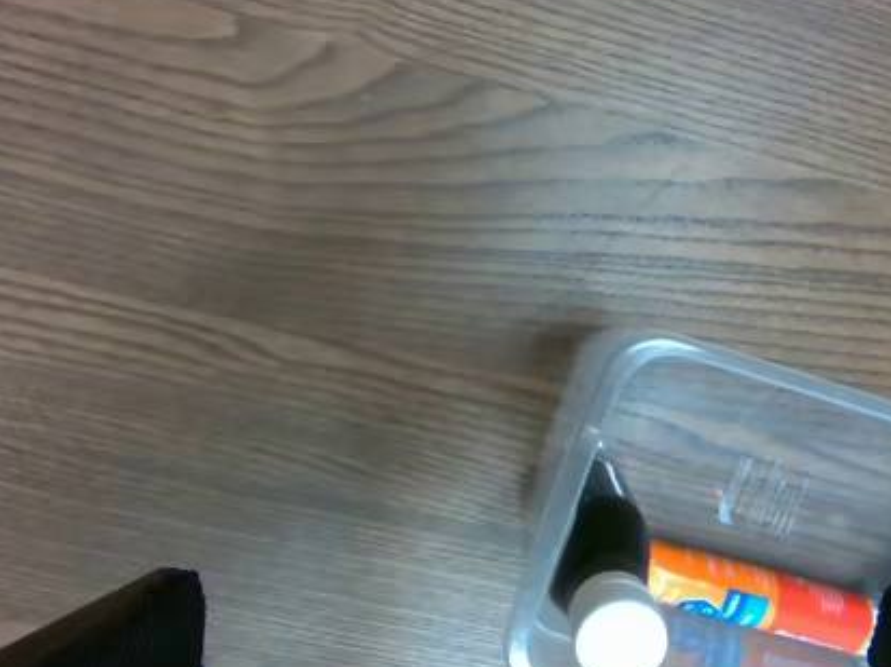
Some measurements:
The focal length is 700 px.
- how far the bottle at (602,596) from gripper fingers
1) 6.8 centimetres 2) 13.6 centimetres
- 2
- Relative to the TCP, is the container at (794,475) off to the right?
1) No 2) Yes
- 2
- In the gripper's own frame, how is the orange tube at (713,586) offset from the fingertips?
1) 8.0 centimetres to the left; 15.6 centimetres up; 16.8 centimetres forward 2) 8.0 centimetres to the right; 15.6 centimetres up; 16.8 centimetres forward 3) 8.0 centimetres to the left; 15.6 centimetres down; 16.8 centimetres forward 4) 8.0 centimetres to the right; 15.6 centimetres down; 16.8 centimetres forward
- 4
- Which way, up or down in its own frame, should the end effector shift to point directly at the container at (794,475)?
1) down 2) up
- 1
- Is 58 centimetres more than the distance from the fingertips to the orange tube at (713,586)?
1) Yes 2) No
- 1
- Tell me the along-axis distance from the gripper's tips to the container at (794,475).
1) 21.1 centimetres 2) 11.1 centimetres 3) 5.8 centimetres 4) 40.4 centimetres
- 1
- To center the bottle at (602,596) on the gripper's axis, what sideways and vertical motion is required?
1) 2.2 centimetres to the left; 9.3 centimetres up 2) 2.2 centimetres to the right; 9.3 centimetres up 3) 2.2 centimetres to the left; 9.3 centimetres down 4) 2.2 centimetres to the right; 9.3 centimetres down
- 4
